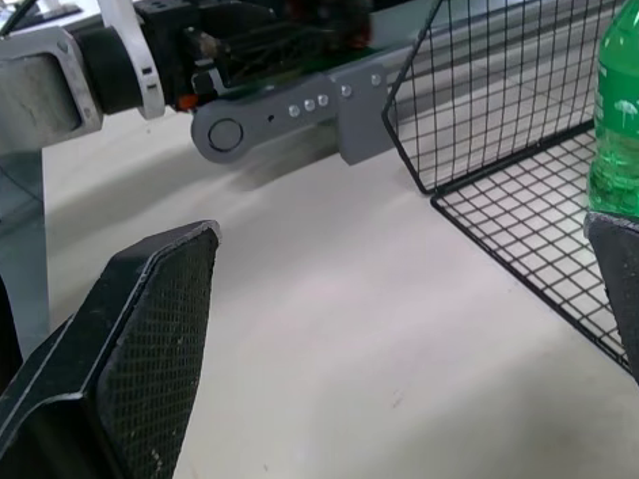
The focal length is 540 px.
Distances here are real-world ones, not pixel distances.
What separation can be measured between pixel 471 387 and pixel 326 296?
3.61 inches

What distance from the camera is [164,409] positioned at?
0.07 m

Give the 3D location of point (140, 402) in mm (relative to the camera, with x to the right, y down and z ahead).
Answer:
(-22, 20, 69)

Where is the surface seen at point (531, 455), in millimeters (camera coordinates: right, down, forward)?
(81, 82, 203)

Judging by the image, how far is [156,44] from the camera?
30.1 cm

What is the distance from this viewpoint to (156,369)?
0.07 m

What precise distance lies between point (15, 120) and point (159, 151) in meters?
0.19

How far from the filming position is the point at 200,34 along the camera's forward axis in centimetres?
30.4

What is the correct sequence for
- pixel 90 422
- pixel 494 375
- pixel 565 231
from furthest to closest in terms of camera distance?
pixel 565 231 > pixel 494 375 > pixel 90 422

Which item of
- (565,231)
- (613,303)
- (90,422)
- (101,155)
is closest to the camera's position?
(90,422)

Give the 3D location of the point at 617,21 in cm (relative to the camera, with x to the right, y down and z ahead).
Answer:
(13.4, -9.8, 22.8)

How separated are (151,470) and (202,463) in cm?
17.3

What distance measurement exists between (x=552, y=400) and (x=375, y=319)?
9.0 centimetres

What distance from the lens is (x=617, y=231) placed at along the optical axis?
0.283ft

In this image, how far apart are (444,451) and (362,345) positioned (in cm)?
6.5

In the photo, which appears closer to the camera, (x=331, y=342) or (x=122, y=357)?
(x=122, y=357)

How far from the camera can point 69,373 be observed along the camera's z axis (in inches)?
2.40

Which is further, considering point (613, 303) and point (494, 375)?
point (494, 375)

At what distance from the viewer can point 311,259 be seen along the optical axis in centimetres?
31.7

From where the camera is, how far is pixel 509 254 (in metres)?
0.29

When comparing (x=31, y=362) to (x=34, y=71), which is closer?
(x=31, y=362)

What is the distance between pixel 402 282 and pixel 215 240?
0.651 feet

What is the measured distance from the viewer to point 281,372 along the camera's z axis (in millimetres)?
258
